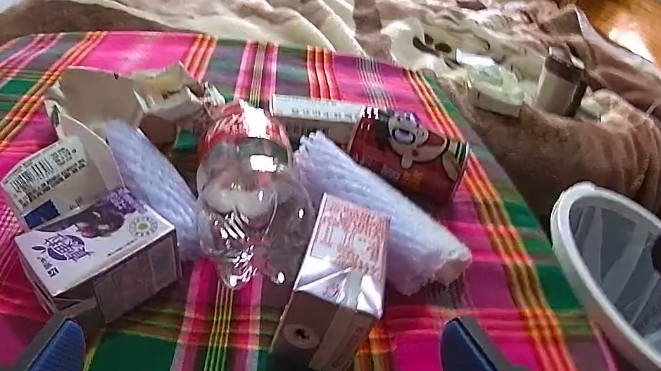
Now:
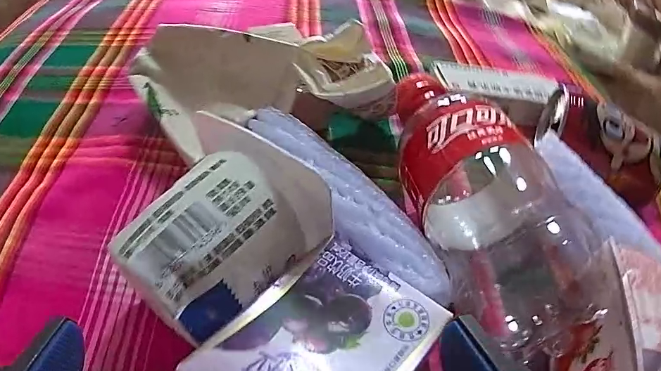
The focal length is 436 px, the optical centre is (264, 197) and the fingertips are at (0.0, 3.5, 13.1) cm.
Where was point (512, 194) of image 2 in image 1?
[254, 171]
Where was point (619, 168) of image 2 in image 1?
[410, 167]
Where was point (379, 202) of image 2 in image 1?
[171, 177]
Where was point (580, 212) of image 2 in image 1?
[320, 186]
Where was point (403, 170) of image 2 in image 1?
[198, 161]
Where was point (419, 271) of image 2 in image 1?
[173, 211]
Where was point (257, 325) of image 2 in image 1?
[61, 222]
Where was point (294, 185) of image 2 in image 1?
[98, 153]
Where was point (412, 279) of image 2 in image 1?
[166, 213]
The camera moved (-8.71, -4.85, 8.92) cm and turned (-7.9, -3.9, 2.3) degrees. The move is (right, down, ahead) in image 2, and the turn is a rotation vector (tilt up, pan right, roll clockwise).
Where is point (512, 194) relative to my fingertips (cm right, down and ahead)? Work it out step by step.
In image 1: (254, 171)
Lens distortion: too large to triangulate
Estimated depth ≈ 13.9 cm
Right of the camera ≈ 9.0 cm
Down from the camera ≈ -0.1 cm
From the fingertips = (right, down, depth) − fingertips = (9.0, -0.1, 13.9) − (0.0, 3.5, 13.1) = (9.0, -3.6, 0.8) cm
Between the fingers? no
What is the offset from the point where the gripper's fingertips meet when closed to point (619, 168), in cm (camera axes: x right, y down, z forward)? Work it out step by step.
In image 1: (410, 167)
Lens distortion: too large to triangulate
Estimated depth ≈ 19.1 cm
Right of the camera ≈ 20.7 cm
Down from the camera ≈ -1.7 cm
From the fingertips = (right, down, depth) − fingertips = (20.7, -1.7, 19.1) − (0.0, 3.5, 13.1) = (20.7, -5.2, 6.0) cm
Between the fingers? no
